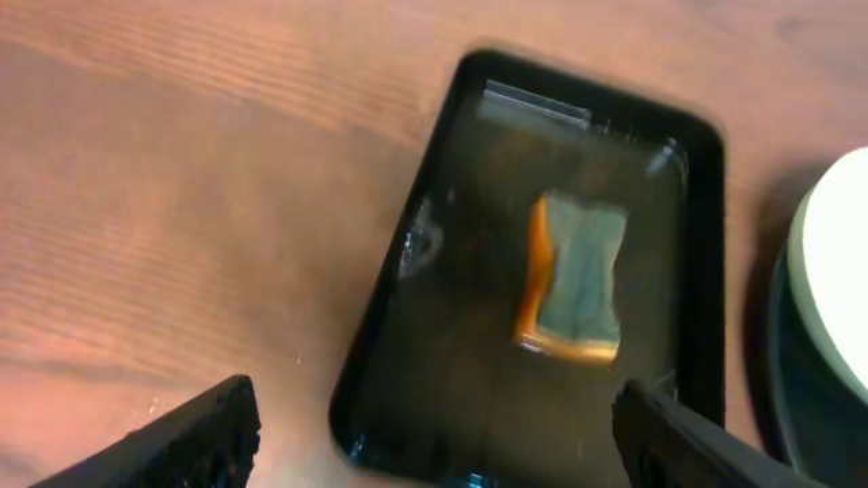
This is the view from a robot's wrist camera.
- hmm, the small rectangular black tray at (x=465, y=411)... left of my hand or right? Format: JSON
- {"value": "right"}
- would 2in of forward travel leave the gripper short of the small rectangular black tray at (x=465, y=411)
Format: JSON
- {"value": true}
